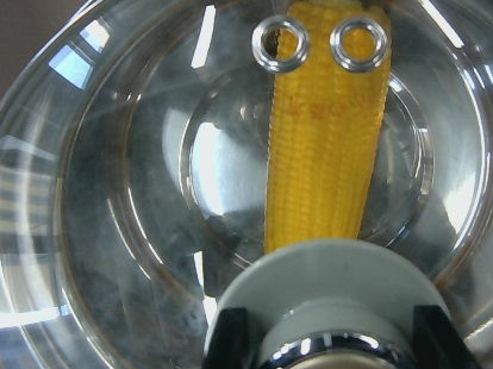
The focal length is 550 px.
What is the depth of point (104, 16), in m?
0.178
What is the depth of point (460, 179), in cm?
28.1
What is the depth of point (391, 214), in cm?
29.8
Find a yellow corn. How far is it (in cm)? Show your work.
Location: (326, 117)
Edge pixels: (270, 120), (378, 133)
Size in pixels = sqrt((378 - 270)^2 + (133 - 120)^2) = 109 px
True size ≈ 4.8 cm
Distance = focal length * true size / size in pixels = 550 * 4.8 / 109 = 24.2 cm
